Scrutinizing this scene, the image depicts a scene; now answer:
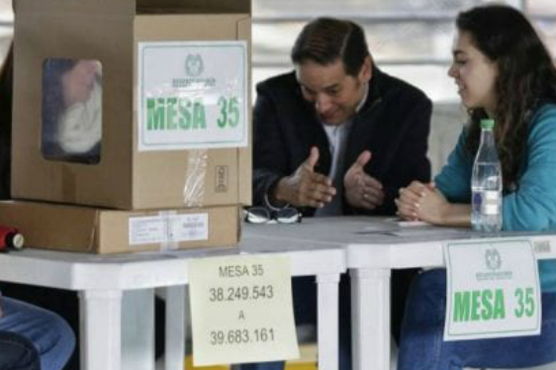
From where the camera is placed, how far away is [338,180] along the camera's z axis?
10.2 m

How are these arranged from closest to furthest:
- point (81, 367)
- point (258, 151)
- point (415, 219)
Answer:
point (81, 367) → point (415, 219) → point (258, 151)

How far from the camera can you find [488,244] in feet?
26.4

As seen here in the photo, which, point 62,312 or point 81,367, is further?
point 62,312

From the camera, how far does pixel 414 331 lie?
8447 mm

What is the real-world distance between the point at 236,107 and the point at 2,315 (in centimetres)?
101

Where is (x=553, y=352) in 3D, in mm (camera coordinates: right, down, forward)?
(621, 378, 8563)

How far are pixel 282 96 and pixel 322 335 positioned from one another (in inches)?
106

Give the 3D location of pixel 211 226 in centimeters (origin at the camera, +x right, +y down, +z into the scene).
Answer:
(-13, 8, 758)

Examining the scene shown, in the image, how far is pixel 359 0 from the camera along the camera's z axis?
1523 cm

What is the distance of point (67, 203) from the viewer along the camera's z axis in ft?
24.8

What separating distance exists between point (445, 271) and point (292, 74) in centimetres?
222

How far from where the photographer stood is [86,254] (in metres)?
7.32

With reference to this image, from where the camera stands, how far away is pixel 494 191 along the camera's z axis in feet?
27.6

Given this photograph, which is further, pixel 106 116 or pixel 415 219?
pixel 415 219

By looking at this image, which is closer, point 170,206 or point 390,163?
point 170,206

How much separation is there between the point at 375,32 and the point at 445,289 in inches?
274

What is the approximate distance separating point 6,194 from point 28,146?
1.04 m

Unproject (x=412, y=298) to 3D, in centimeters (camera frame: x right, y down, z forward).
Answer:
(30, 25, 853)

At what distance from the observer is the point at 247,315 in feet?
24.4

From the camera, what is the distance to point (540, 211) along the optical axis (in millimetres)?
8405

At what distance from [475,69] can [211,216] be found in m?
1.54

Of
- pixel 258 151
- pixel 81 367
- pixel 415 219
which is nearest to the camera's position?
pixel 81 367
